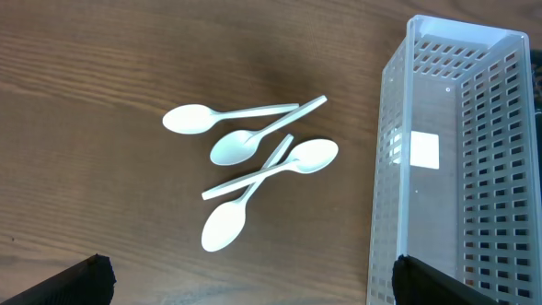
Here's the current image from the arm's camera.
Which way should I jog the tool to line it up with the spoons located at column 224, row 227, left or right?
left

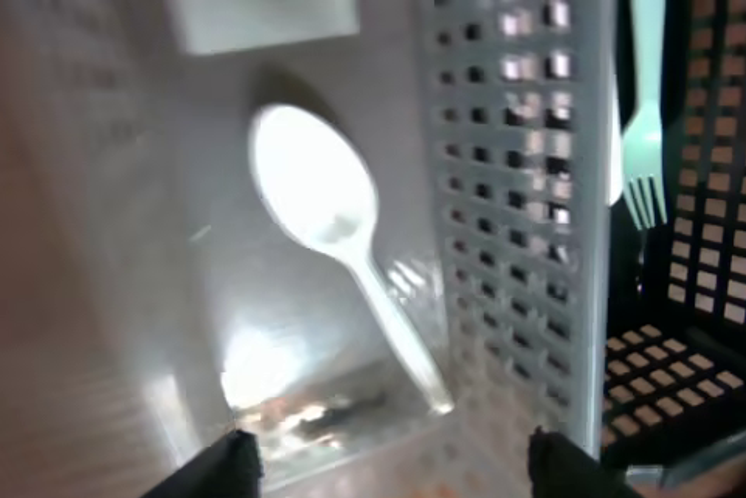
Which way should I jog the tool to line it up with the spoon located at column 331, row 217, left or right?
left

